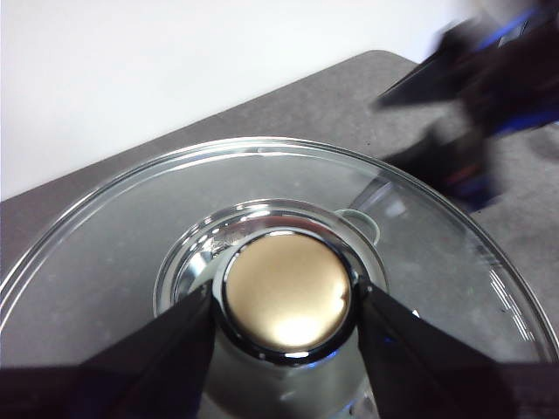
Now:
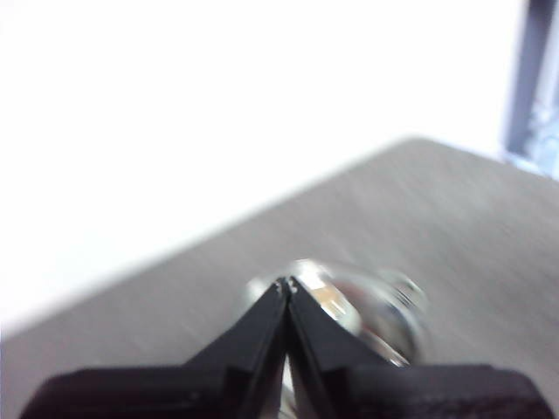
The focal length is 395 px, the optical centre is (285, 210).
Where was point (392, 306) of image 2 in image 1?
[346, 245]
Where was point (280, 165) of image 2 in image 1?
[223, 69]
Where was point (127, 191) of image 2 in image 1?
[22, 87]
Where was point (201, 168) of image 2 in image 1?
[122, 64]
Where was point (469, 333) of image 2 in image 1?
[418, 269]
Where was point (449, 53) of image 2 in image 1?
out of view
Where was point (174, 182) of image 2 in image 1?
[86, 80]
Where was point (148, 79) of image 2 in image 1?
out of view
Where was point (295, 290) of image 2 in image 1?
on the gripper
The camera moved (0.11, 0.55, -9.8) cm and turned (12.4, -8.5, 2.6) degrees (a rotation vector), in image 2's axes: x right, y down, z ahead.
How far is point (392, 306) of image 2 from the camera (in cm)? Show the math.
Same point in image 1: (346, 245)
Lens distortion: small
Without the rotation = (346, 245) rotated by (-12.4, 8.5, -2.6) degrees = (416, 333)
Disparity in y = 333 - 306 = 27 px
Pixels from centre = 333 - 210 = 123 px
Depth = (focal length × move down - pixels from centre × move ahead) / disparity = (395 × 0.55 - 123 × (-9.8)) / 27 = (217.25 - (-1205.4)) / 27 = 1422.65 / 27 = 52.7 cm
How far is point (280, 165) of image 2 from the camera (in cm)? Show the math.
Same point in image 1: (223, 69)
Lens distortion: small
Without the rotation = (223, 69) rotated by (-12.4, 8.5, -2.6) degrees = (280, 162)
Disparity in y = 162 - 165 = -3 px, too small to triangulate
Depth by eye ≈ 100.1 cm
